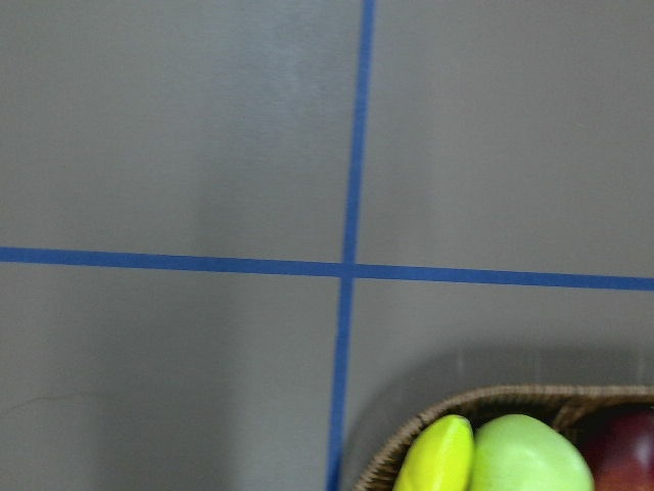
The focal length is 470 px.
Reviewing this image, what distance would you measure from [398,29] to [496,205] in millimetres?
155

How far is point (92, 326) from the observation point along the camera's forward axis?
322mm

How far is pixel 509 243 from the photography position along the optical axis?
356 mm

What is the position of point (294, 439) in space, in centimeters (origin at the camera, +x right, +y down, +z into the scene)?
(-2.3, 13.6, 32.7)

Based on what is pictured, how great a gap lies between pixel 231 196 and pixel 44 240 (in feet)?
0.430

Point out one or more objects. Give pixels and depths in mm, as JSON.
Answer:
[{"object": "green fruit", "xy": [531, 454], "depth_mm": 266}]

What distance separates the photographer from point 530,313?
0.352 m

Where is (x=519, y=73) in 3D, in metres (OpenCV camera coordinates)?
(0.151, -0.134, 0.370)

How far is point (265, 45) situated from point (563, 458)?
1.104 ft

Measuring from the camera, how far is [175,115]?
34.2 centimetres

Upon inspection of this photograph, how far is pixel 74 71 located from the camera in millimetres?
339

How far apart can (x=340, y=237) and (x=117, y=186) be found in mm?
163

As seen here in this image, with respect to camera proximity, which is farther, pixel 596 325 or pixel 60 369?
pixel 596 325

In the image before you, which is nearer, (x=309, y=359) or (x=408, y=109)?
(x=309, y=359)

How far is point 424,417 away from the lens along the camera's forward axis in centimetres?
29.5

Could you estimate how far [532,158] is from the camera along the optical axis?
36.5cm

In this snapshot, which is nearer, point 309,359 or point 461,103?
point 309,359

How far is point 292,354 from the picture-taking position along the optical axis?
33.3 centimetres
